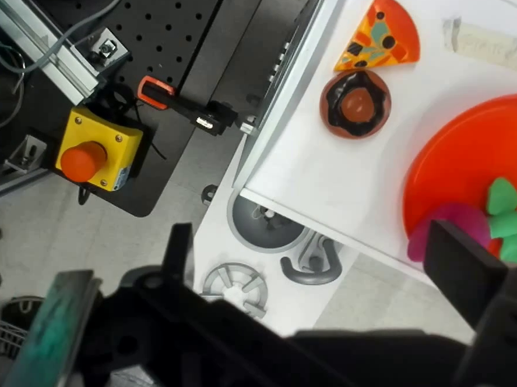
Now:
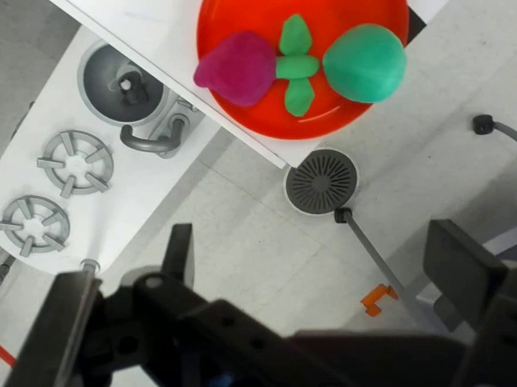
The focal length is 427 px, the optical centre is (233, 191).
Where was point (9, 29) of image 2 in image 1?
hidden
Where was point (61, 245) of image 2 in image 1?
hidden
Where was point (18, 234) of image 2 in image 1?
hidden
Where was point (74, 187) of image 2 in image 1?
hidden
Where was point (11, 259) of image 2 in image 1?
hidden
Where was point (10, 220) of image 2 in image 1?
hidden
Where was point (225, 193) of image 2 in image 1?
[357, 283]
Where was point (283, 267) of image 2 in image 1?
hidden
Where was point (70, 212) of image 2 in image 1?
hidden
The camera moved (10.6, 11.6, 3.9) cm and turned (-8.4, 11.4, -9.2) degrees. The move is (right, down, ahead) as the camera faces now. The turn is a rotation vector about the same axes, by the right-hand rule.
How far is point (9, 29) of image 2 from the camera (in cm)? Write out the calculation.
In image 1: hidden, so can't triangulate
Depth by eye ≈ 112.5 cm
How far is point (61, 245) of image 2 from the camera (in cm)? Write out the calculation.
In image 1: hidden, so can't triangulate
Depth by eye ≈ 88.4 cm
